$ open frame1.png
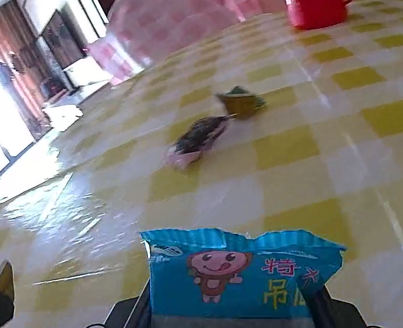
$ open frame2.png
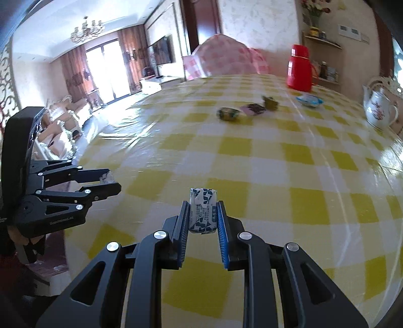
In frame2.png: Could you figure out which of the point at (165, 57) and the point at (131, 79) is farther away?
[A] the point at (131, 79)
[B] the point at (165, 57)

[A]

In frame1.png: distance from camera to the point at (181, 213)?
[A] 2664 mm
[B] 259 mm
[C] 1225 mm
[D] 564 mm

[B]

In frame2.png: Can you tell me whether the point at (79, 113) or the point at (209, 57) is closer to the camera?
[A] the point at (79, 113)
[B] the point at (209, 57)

[B]

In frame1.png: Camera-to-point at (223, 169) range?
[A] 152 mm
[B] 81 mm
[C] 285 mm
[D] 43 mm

[C]

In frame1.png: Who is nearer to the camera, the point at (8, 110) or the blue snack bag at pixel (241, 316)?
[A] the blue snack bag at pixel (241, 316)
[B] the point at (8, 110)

[A]

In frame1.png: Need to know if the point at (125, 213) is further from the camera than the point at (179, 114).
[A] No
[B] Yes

[A]

